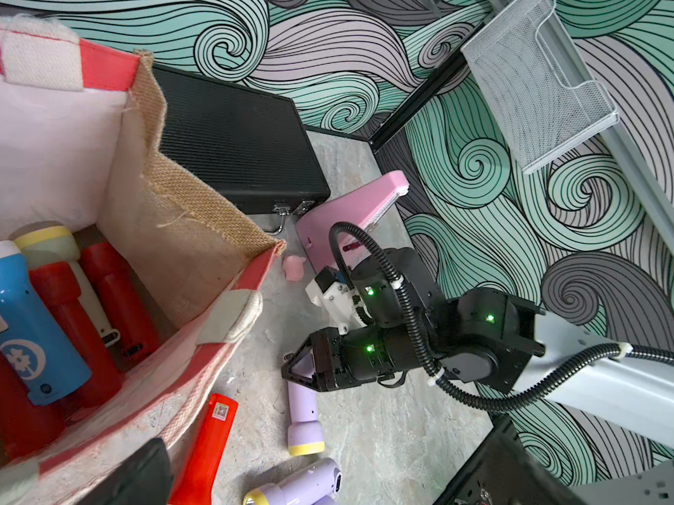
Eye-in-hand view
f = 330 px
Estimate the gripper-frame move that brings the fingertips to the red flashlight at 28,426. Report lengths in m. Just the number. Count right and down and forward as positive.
[-0.230, 0.130, 0.107]
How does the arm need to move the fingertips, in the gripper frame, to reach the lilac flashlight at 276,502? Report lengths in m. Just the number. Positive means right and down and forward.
[-0.055, 0.291, 0.143]
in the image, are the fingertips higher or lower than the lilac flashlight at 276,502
Higher.
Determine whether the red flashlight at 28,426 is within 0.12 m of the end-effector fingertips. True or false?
False.
